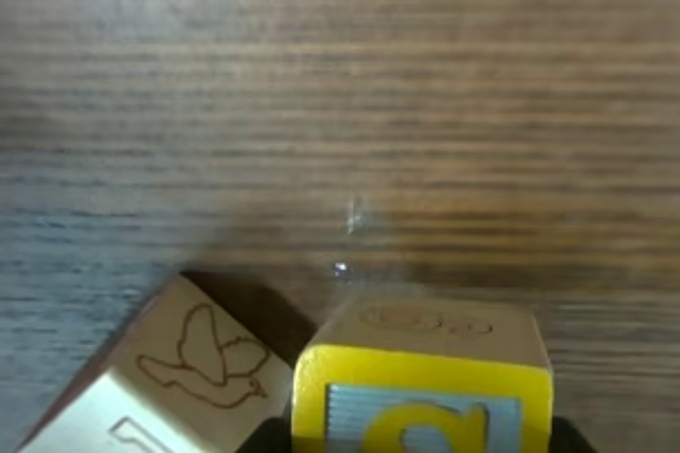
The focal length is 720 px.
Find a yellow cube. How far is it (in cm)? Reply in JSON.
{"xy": [420, 407], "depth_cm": 8.2}
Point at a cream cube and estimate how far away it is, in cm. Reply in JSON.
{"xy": [166, 401], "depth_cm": 11.0}
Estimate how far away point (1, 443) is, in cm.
15.7
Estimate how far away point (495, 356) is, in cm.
8.5
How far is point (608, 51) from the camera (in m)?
0.11
